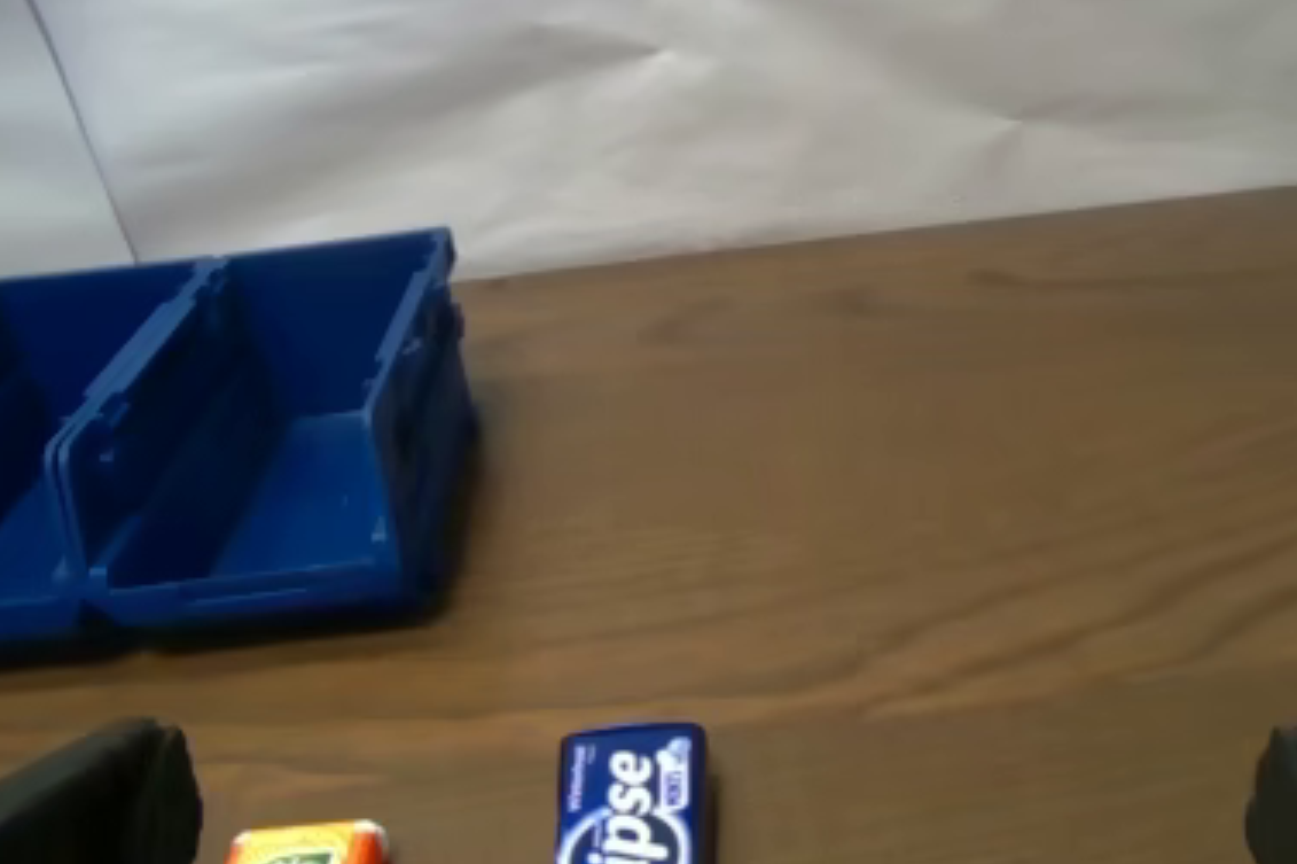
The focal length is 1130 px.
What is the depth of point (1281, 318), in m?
0.504
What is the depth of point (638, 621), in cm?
37.0
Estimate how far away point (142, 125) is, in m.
0.561
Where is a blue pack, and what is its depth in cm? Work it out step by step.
Position in the image: (634, 824)
Endpoints: (555, 853), (710, 853)
Span in the image = 710 - 555 = 155 px
True span ≈ 3.7 cm
Distance from the camera = focal length · true span / span in the image = 1130 · 3.7 / 155 = 27.0 cm
